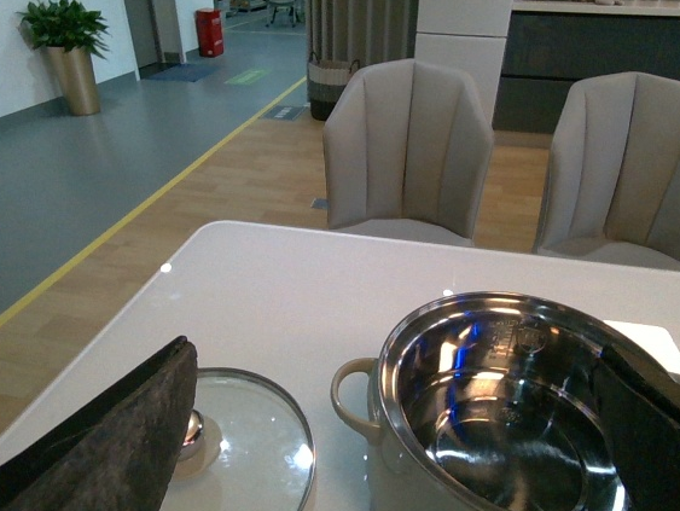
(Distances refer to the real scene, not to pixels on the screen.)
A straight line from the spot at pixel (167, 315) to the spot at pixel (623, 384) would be 26.1 in long.
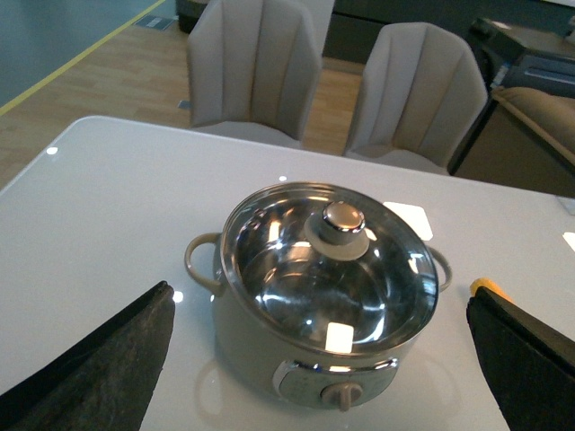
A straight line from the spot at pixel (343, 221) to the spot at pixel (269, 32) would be 46.3 in long.
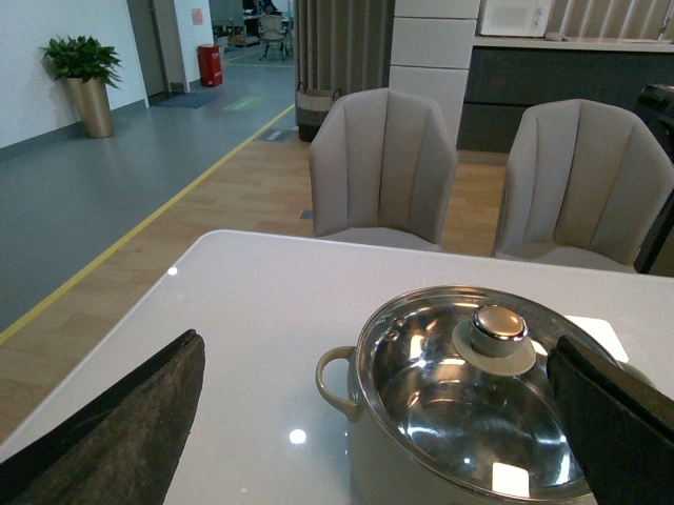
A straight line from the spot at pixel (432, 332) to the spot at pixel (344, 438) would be 6.3 in long.
